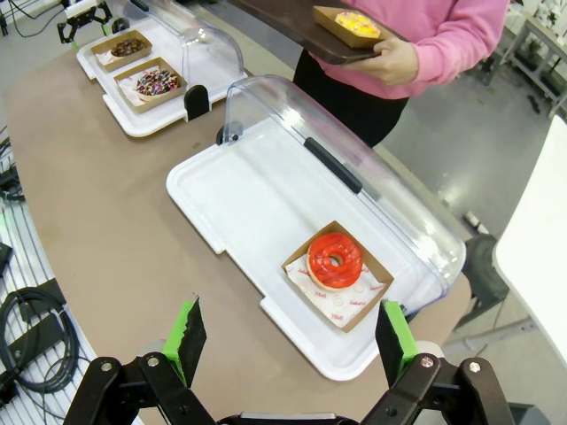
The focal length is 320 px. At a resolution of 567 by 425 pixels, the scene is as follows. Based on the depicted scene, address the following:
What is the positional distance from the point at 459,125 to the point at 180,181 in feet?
8.229

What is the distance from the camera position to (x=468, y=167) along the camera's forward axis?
207.0 centimetres

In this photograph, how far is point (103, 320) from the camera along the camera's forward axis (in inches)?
16.72

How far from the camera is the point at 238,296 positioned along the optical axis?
48.2 centimetres

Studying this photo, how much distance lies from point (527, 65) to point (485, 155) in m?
2.515

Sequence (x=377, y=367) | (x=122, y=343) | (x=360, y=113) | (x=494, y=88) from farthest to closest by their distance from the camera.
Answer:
(x=494, y=88)
(x=360, y=113)
(x=377, y=367)
(x=122, y=343)

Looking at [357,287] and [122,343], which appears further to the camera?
[357,287]

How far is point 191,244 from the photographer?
0.508 metres

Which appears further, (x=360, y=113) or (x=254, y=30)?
(x=254, y=30)

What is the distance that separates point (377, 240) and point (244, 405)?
35.9 centimetres

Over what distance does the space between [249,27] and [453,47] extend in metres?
2.436

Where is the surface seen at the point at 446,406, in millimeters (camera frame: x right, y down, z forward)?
(54, 62, 83)

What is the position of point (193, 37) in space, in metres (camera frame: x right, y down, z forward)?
(-0.162, -0.326, 0.494)

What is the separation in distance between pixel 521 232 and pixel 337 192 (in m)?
0.528

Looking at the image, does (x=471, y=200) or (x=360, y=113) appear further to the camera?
(x=471, y=200)

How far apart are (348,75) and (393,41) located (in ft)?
1.010

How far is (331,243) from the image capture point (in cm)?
50.7

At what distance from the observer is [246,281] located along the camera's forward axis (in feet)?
1.625

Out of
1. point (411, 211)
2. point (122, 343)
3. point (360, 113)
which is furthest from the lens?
point (360, 113)

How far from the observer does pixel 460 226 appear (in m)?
1.788

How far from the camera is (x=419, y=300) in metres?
0.426

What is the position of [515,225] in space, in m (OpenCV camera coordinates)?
(0.602, 0.016, 0.677)

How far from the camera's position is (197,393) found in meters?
0.404
